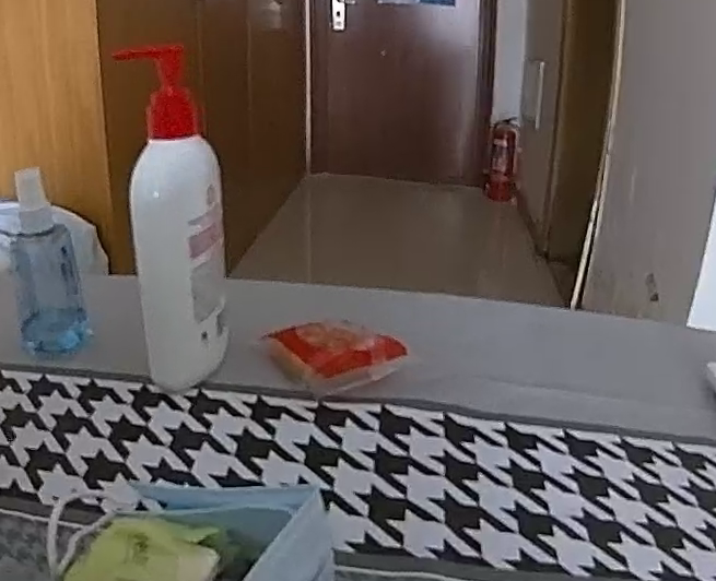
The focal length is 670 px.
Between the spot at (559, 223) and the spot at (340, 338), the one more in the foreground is the spot at (340, 338).
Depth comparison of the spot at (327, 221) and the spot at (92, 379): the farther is the spot at (327, 221).
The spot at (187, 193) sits 0.35 meters from the camera.
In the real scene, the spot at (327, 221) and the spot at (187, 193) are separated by 2.82 meters, point to point.
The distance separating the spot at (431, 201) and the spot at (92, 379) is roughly 3.23 meters.
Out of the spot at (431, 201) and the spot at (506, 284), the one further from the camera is the spot at (431, 201).
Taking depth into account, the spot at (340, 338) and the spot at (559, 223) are 2.58 meters apart.
